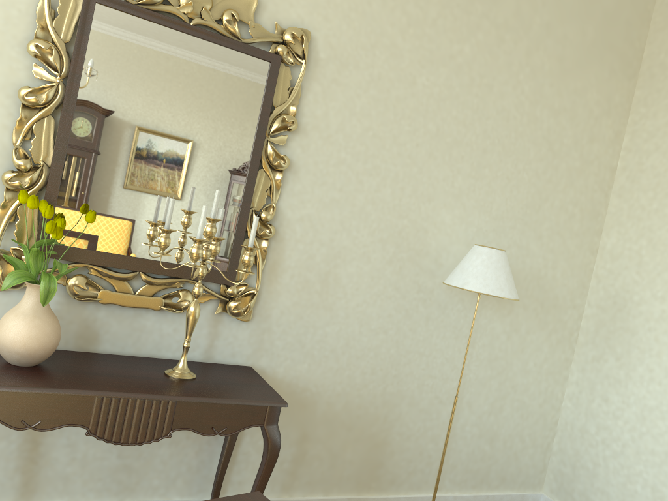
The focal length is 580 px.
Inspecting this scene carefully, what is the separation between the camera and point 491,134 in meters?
3.19

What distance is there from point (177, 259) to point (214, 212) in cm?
34

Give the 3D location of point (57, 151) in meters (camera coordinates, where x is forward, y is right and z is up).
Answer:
(2.23, -1.07, 0.38)

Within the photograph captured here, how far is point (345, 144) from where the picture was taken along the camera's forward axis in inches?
111

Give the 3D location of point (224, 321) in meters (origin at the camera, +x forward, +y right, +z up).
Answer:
(2.67, -0.50, -0.33)

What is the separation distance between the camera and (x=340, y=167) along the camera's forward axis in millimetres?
2825

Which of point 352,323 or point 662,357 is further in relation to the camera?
point 662,357

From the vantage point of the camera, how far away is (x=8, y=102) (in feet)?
7.19

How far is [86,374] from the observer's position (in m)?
2.09

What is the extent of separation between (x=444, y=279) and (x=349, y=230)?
2.16ft

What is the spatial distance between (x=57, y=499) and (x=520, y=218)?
8.96 feet

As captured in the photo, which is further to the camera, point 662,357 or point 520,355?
point 520,355

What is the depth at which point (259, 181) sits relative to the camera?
2618 millimetres

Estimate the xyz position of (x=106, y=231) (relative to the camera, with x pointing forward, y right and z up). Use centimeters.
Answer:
(235, -92, 8)

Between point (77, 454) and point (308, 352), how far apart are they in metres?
1.11

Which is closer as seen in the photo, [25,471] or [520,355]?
[25,471]

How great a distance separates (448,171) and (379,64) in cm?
68

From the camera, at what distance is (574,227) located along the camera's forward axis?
11.7 feet

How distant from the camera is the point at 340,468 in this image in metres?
3.04

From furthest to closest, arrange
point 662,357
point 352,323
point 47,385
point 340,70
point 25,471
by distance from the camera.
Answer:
point 662,357 → point 352,323 → point 340,70 → point 25,471 → point 47,385

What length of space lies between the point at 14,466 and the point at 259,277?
1.26 metres

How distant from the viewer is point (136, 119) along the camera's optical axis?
2345 mm

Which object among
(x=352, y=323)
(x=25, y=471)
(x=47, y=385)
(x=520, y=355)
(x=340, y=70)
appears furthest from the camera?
(x=520, y=355)
